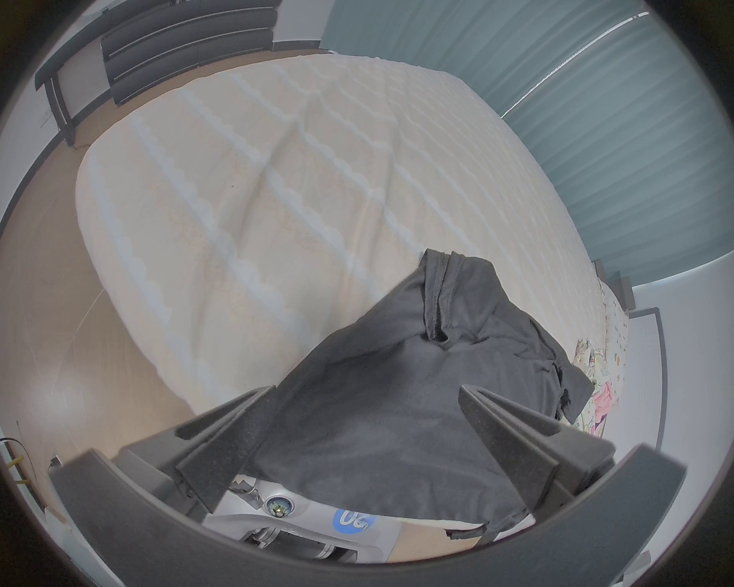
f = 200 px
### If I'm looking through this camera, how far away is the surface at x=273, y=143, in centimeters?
About 16.9 centimeters.

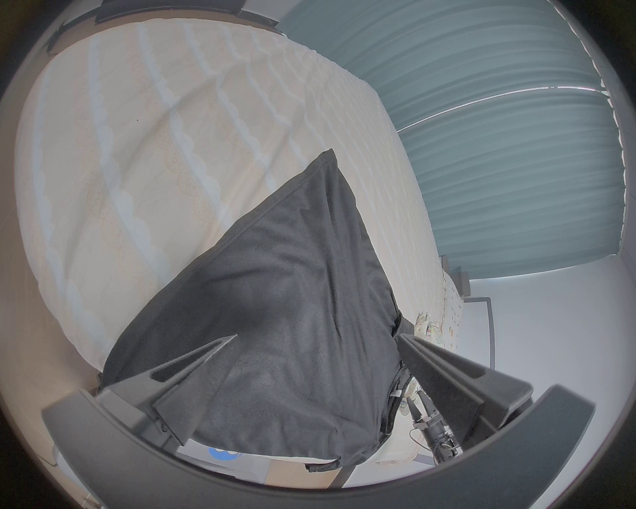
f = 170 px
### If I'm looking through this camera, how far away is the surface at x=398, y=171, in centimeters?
About 65.4 centimeters.

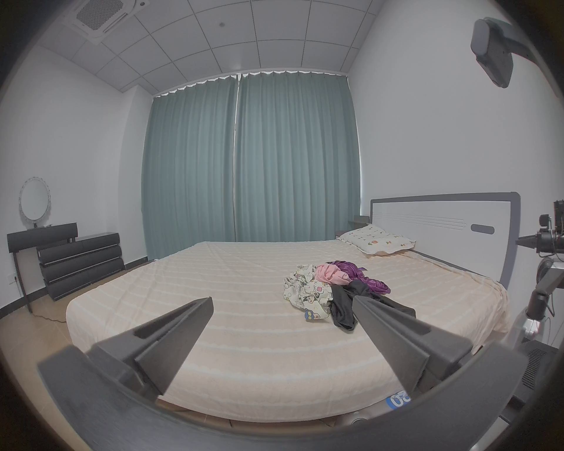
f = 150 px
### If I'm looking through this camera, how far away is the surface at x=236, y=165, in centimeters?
About 186.2 centimeters.

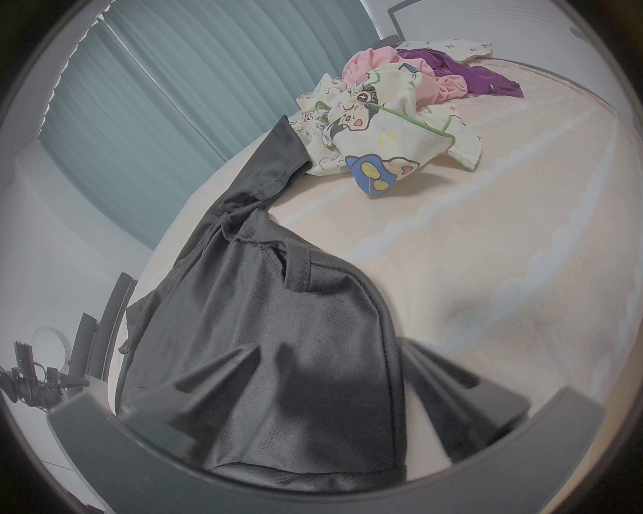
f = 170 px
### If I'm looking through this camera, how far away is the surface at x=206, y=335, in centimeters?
About 13.4 centimeters.

